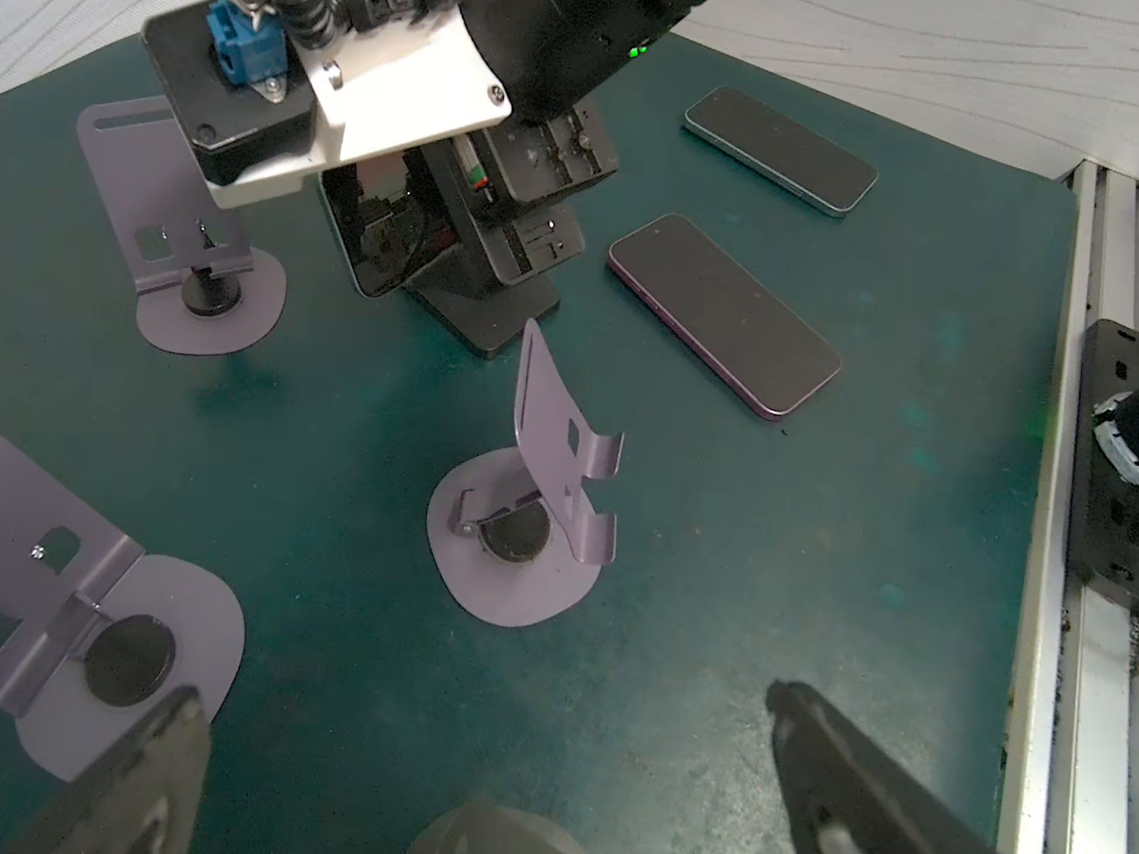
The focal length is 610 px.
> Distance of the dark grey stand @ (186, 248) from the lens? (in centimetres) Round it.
Roughly 31 cm
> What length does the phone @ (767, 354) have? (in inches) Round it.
Roughly 6 in
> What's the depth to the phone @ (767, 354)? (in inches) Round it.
Roughly 14 in
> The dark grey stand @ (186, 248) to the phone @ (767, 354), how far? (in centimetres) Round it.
Roughly 33 cm
